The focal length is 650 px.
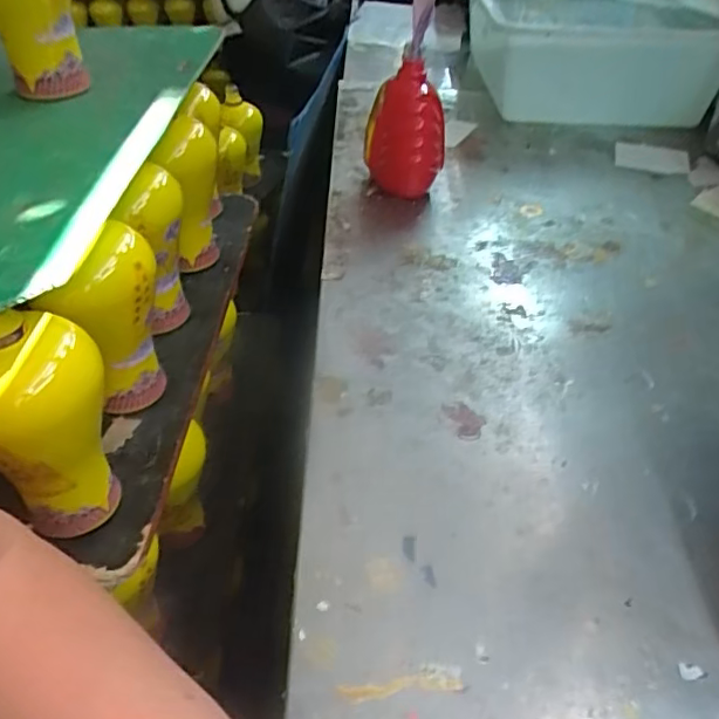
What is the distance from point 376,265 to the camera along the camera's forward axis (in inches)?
26.54

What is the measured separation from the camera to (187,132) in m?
0.661

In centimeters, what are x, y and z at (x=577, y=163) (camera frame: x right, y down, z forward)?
(29.4, -26.4, 87.8)

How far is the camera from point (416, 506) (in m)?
0.449

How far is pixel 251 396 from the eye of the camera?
1.105 m

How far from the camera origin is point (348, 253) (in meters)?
0.696

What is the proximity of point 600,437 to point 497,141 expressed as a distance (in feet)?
1.745

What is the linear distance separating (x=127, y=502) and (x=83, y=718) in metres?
0.293

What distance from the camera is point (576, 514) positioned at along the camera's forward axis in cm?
44.7

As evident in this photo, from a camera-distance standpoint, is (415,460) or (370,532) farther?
(415,460)

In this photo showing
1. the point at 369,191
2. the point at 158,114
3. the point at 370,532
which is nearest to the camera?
the point at 370,532

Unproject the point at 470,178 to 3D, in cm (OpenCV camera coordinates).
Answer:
(14.0, -22.9, 82.5)

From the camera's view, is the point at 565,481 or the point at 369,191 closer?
the point at 565,481

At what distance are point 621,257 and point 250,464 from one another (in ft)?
2.244

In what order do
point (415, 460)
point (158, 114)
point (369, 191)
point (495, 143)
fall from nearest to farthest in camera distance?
point (415, 460) < point (158, 114) < point (369, 191) < point (495, 143)

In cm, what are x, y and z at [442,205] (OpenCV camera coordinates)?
(9.8, -18.4, 77.8)

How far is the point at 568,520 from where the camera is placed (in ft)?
1.455

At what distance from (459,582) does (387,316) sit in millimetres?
273

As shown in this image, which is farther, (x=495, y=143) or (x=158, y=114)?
(x=495, y=143)

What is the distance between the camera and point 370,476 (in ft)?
1.537

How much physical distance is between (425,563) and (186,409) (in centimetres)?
30.5

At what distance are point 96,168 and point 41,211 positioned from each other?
0.065m

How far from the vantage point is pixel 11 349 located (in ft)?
1.357
